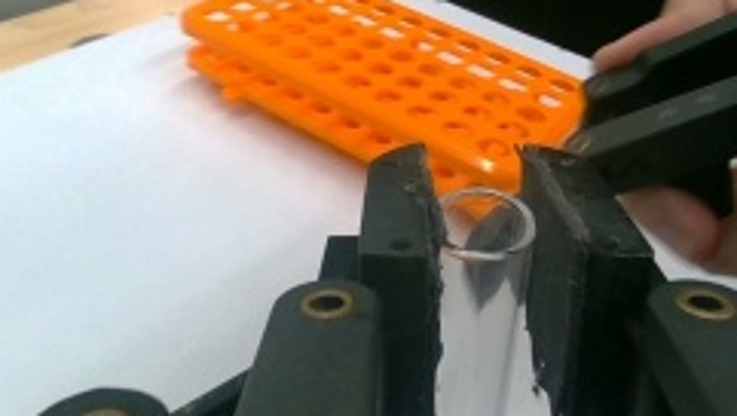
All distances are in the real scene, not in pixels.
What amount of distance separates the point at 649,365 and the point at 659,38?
15.4 cm

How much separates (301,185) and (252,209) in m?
0.033

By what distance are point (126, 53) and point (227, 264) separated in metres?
0.220

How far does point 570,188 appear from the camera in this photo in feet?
0.309

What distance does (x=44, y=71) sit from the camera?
44.3 cm

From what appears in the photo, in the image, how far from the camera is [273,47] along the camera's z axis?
39.9 centimetres

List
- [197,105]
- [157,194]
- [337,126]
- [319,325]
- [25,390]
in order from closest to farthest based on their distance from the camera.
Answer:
[319,325]
[25,390]
[157,194]
[337,126]
[197,105]

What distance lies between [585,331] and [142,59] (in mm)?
442

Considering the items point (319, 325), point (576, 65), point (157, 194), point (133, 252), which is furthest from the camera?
point (576, 65)

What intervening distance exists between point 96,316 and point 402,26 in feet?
0.849

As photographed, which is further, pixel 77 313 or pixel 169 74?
pixel 169 74

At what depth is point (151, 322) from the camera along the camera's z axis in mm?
300

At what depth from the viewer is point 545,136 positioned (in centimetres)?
35.3

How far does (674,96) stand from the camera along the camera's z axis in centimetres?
19.0

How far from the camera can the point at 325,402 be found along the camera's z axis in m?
0.062

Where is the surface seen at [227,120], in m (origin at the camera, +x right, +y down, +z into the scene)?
(-0.088, -0.055, 0.422)

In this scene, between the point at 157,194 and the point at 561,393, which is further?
the point at 157,194

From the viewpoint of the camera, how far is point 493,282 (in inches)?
3.54

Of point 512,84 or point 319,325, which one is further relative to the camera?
point 512,84

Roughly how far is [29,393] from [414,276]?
9.51 inches

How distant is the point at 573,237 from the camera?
83mm

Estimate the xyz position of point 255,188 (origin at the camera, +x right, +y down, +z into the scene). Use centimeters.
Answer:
(-6.2, -1.1, 37.5)

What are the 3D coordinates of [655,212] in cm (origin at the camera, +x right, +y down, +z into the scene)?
(8.1, 0.1, 18.3)
